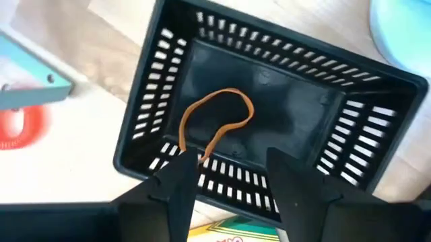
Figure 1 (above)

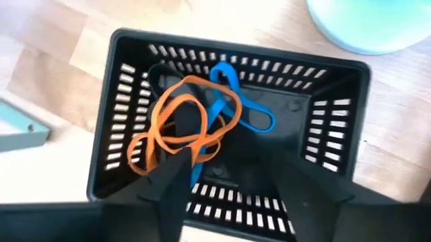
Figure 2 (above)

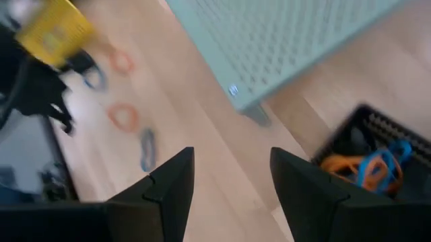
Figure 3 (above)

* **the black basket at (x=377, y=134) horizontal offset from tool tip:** Right by 20.1 centimetres
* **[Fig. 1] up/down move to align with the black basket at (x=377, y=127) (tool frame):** Up by 0.3 centimetres
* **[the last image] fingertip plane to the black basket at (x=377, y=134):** 16.2 centimetres
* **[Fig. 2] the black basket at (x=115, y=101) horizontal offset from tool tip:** Left by 7.7 centimetres
